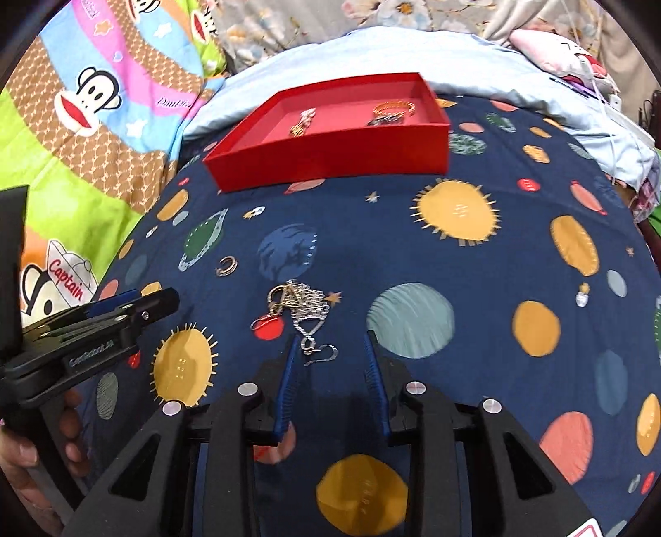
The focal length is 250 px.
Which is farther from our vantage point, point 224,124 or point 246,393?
point 224,124

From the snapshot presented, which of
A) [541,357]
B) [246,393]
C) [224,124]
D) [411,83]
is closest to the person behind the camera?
[246,393]

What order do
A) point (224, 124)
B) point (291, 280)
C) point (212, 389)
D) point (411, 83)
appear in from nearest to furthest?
point (212, 389) < point (291, 280) < point (411, 83) < point (224, 124)

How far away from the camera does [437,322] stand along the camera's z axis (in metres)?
0.133

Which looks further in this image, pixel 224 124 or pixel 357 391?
pixel 224 124

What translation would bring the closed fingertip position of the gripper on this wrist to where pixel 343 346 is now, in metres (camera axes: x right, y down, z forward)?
(0.005, 0.002, 0.011)

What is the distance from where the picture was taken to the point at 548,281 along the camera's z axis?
0.408 feet

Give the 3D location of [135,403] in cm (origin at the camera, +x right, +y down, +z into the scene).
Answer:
(-15.9, 10.1, 14.2)

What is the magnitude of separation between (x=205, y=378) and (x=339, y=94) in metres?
0.423

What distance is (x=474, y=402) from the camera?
10.4 cm

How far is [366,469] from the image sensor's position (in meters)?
0.099

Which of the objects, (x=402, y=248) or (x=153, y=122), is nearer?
(x=402, y=248)

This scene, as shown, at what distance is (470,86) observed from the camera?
279 millimetres

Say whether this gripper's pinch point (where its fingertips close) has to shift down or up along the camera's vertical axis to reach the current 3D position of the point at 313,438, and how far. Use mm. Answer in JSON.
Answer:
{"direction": "down", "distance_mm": 46}

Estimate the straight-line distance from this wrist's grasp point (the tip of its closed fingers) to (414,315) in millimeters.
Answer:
49

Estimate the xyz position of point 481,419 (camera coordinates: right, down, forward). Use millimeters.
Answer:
(47, 44, 61)

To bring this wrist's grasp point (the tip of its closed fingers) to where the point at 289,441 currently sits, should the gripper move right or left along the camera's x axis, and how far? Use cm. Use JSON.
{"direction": "left", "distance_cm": 2.4}

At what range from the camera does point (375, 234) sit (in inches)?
7.00

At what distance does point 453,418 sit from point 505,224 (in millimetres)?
152

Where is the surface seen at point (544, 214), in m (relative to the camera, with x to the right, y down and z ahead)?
(0.175, -0.053, 0.151)

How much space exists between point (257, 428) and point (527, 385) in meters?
0.132

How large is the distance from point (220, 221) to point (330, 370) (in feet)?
0.600

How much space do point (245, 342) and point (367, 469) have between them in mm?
106

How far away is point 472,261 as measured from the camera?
147 mm

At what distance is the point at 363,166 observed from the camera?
208 mm

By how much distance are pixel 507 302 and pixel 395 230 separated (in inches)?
3.59

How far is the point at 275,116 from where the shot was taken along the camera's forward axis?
0.350 m
